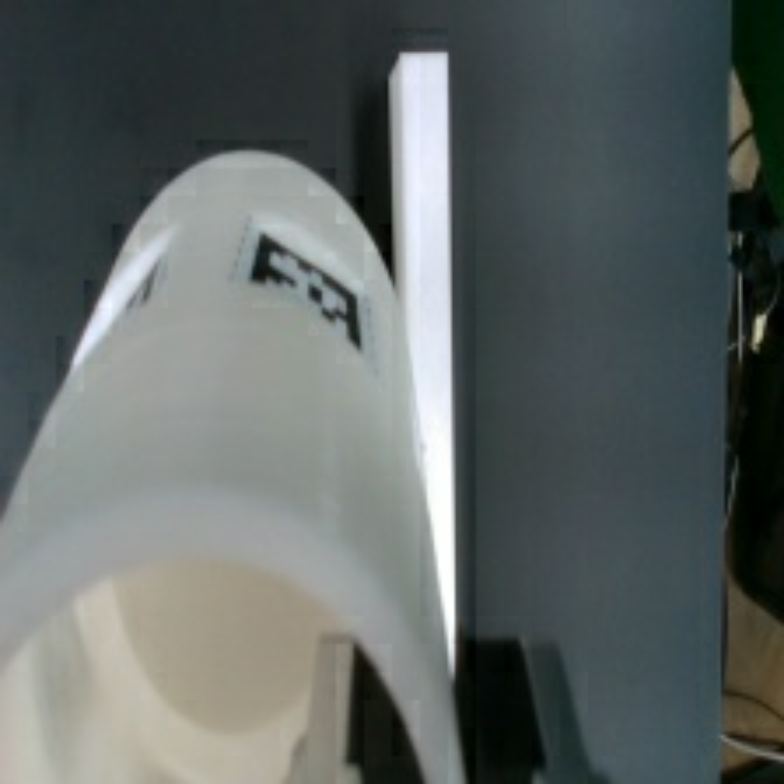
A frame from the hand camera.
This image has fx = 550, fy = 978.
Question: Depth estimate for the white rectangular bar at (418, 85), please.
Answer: approximately 232 mm

